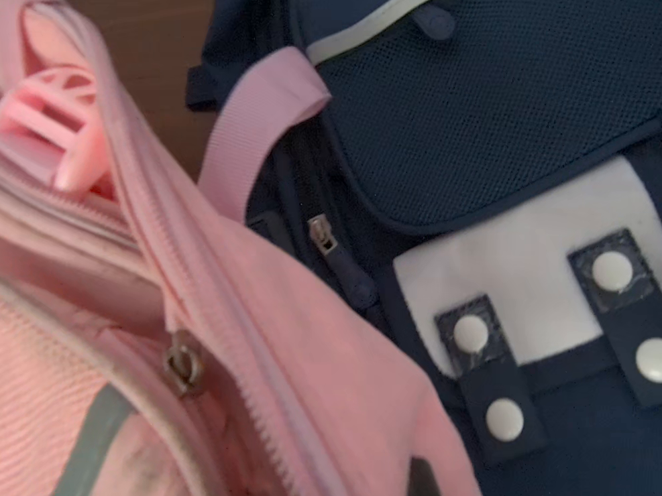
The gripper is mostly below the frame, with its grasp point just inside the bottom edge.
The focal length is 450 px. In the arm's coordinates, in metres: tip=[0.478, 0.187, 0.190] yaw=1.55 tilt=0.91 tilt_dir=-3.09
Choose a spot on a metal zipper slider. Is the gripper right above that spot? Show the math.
Metal zipper slider: at (355, 281)
Where the gripper would land: (351, 486)
Gap right in the picture: about -0.007 m
Gap up in the picture: about 0.075 m
Picture right, in the arm's axes = (cos(yaw), sin(yaw)) = (cos(1.55), sin(1.55)) = (0.021, 1.000)
Picture up, in the arm's axes = (-sin(yaw), cos(yaw)) = (-1.000, 0.021)
Move = gap right * picture right + gap up * picture up = -0.007 * (0.021, 1.000) + 0.075 * (-1.000, 0.021) = (-0.075, -0.005) m
New position = tip + move = (0.478, 0.187) + (-0.075, -0.005) = (0.403, 0.182) m
Distance to move = sqrt((-0.075)^2 + (-0.005)^2) = 0.075 m
Lined up (within 0.02 m)? 0.075 >= 0.02, so no
